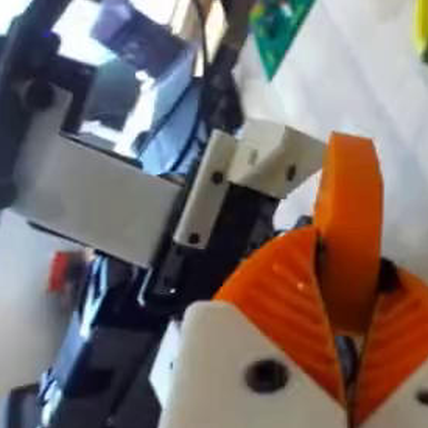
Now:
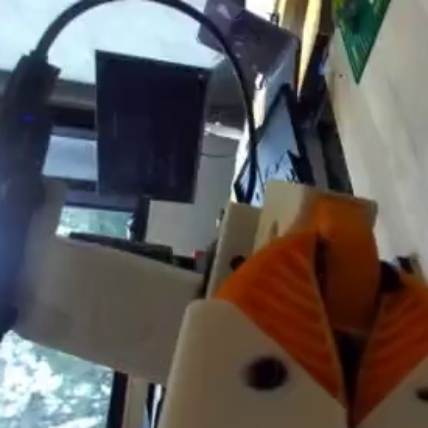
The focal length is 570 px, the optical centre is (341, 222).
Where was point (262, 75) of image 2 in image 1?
[153, 80]
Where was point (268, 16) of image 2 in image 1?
[164, 25]
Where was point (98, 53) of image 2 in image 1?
out of view
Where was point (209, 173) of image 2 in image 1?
hidden
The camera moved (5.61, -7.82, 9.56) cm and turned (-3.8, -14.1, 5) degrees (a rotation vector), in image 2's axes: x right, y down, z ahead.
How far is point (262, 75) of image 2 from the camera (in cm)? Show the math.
Same point in image 1: (153, 80)
Lens distortion: small
Without the rotation = (153, 80) rotated by (3.8, 14.1, -5) degrees = (285, 58)
Disparity in x = 285 - 262 = 23 px
Pixels from centre = 285 - 341 = -56 px
Depth = (focal length * move right - pixels from centre * move ahead) / disparity = (570 * 5.61 - (-56) * 9.56) / 23 = (3197.7 - (-535.36)) / 23 = 3733.06 / 23 = 162.3 cm
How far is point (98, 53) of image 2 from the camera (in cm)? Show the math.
Same point in image 1: out of view, so can't triangulate
Depth by eye ~ 174.1 cm
